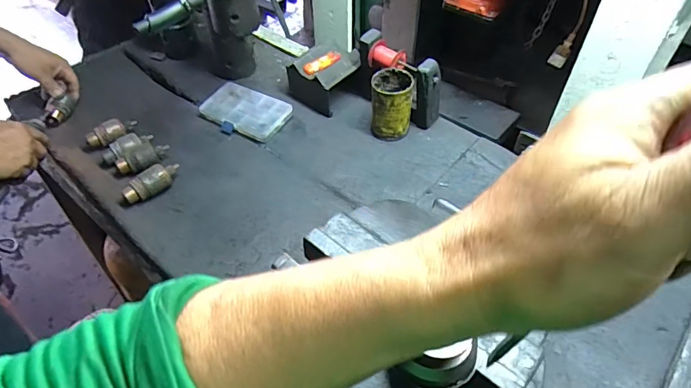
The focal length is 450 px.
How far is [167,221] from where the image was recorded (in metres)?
0.755

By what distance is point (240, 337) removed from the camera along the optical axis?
0.623ft

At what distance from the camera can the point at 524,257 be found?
145 millimetres

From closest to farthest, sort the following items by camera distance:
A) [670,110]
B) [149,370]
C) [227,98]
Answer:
[670,110] → [149,370] → [227,98]

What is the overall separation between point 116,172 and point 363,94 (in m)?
0.502

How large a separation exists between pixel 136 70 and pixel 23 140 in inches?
13.08

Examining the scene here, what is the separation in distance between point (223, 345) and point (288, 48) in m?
0.978

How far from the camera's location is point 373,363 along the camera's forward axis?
7.31 inches

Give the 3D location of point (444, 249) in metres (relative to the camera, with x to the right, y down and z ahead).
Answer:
(0.037, 0.021, 0.169)

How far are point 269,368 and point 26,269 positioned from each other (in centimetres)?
189.4

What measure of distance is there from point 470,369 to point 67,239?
74.92 inches

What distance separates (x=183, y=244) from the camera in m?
0.714

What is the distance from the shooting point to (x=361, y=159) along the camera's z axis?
0.844m

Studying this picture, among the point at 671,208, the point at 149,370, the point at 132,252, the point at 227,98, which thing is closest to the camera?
the point at 671,208

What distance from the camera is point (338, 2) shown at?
1.105m

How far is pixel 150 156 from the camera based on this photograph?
2.671ft

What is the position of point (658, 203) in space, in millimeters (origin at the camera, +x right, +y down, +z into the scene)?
(86, 3, 122)

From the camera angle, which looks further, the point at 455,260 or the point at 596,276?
the point at 455,260

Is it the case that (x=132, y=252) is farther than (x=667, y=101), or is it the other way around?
(x=132, y=252)

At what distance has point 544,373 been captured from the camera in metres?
0.544

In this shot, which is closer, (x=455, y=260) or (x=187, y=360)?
(x=455, y=260)

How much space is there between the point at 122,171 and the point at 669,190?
2.772 feet

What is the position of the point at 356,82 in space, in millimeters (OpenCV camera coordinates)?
(23, -232, 932)
